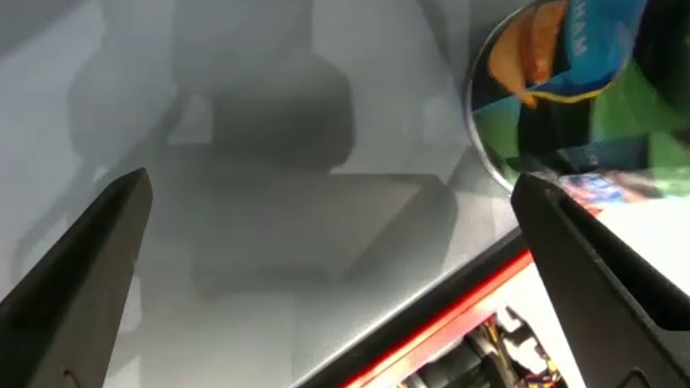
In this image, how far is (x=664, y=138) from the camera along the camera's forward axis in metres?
0.099

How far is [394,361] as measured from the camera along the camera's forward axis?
0.155 metres

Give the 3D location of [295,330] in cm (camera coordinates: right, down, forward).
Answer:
(-1.6, 4.4, 15.0)

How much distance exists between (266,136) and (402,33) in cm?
5.6

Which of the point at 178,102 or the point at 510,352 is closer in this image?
the point at 178,102

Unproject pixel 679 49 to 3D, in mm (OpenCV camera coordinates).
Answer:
(62, -27, 94)

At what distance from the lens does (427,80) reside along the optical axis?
0.157 m

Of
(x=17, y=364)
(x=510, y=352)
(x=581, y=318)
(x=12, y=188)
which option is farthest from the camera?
(x=510, y=352)

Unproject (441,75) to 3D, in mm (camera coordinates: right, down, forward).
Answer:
(31, -39, 158)

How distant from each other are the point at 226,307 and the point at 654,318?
4.39 inches

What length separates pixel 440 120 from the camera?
0.516ft

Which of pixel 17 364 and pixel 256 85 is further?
pixel 256 85

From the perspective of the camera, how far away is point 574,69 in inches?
4.49

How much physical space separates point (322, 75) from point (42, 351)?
113mm

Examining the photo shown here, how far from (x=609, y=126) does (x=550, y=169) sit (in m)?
0.025

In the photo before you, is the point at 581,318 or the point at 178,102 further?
the point at 178,102

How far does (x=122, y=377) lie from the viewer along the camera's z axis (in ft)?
0.469

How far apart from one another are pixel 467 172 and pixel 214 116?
8.4 cm

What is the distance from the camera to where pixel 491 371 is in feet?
3.044

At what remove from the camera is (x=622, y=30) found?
0.101m

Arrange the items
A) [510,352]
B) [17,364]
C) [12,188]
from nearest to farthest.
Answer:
[17,364] < [12,188] < [510,352]

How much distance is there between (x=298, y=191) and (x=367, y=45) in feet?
0.172

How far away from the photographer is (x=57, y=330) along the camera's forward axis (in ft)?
0.241
